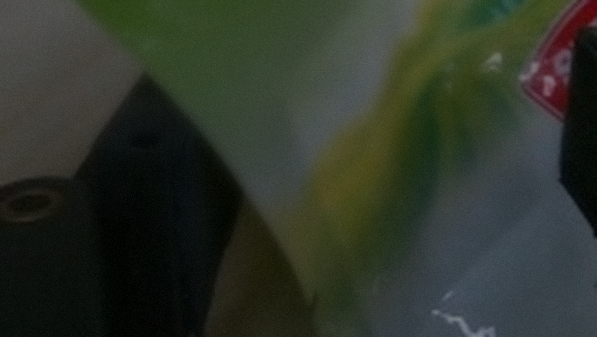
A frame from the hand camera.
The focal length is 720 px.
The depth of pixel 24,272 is 6.5 cm.
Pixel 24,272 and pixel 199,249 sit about 2.3 cm from each other.
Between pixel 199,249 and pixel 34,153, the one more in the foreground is pixel 199,249.
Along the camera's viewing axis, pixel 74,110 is 11.9 cm out.
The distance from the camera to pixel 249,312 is 12.0 cm.
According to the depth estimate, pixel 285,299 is 12.2 cm from the camera.
